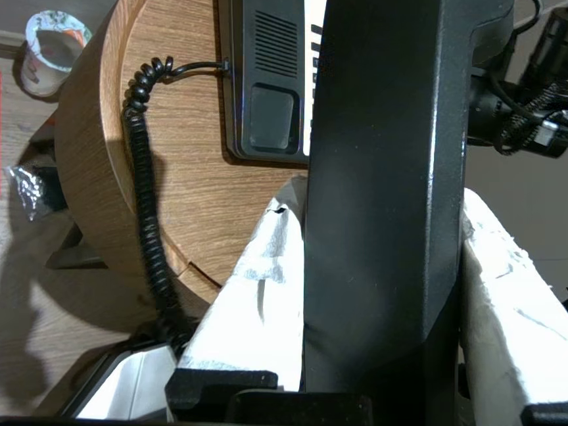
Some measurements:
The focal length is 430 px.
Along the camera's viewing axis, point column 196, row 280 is 0.35 m out.
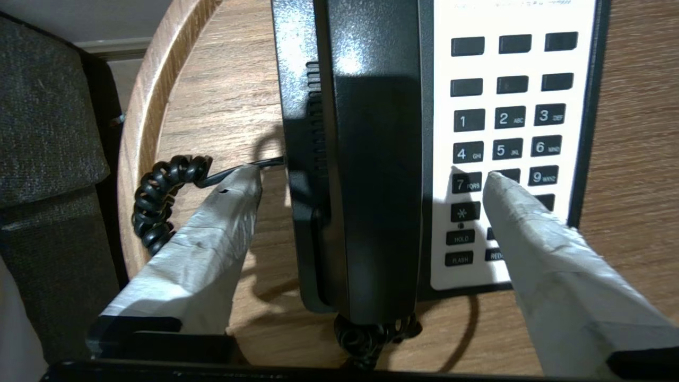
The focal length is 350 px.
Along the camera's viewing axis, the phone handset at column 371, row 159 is 0.12 m out.
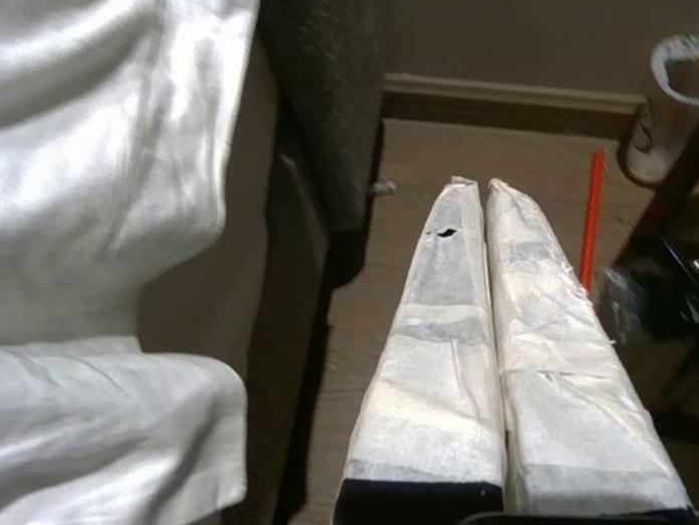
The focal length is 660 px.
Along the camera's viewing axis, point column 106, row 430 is 0.21 m out.
